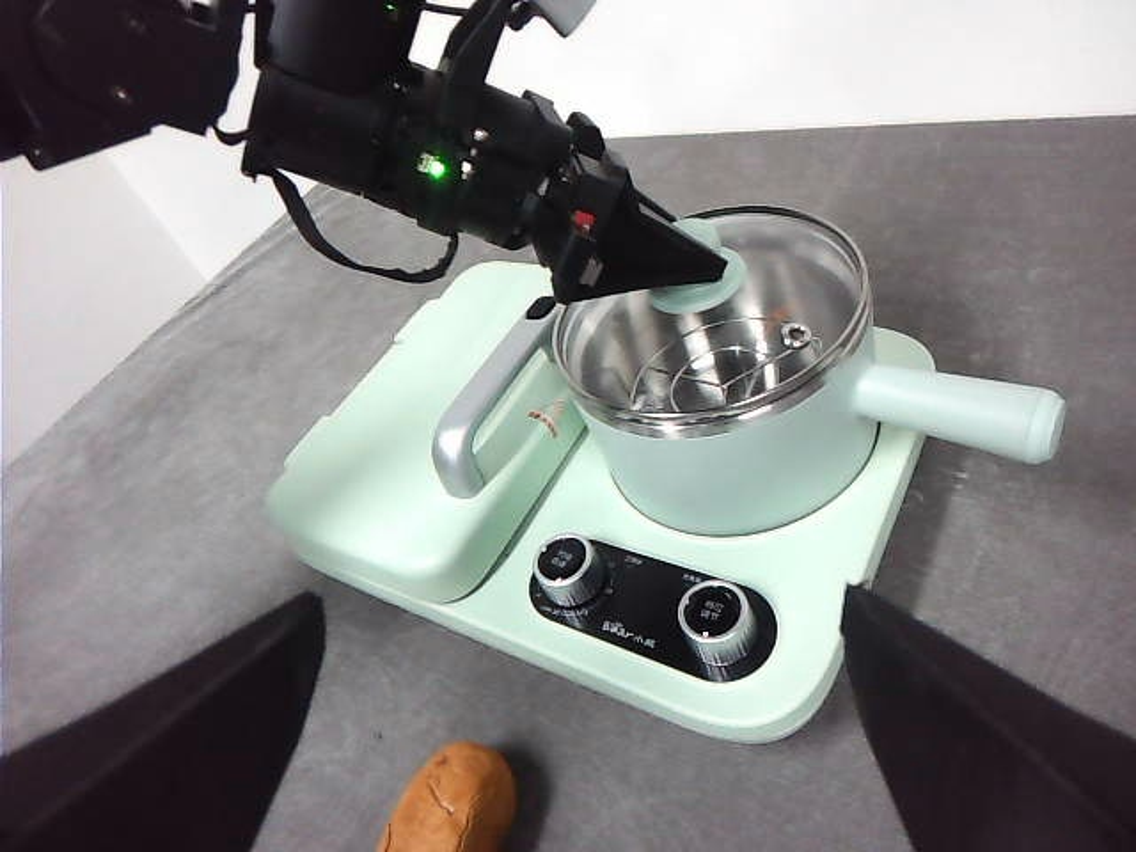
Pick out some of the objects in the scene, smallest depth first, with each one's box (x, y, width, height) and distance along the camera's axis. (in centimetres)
- mint green pot: [552, 208, 513, 328]; 34.8 cm
- brown potato: [376, 742, 141, 110]; 37.8 cm
- mint green electric cooker: [268, 208, 795, 534]; 41.1 cm

